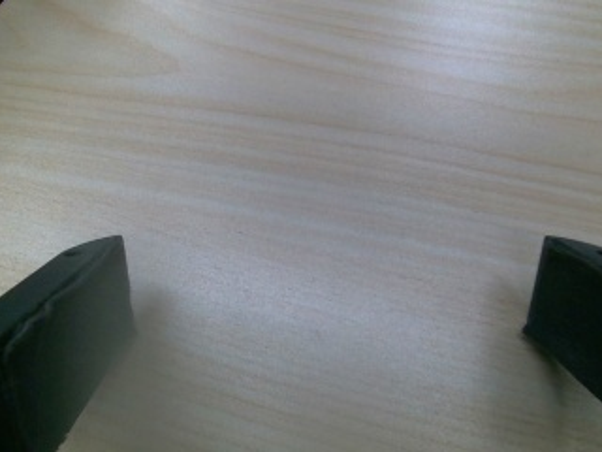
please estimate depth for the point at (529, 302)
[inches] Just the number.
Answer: 4.0
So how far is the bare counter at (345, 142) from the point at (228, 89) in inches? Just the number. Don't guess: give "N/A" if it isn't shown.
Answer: 1.6
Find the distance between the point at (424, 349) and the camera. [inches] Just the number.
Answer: 3.7
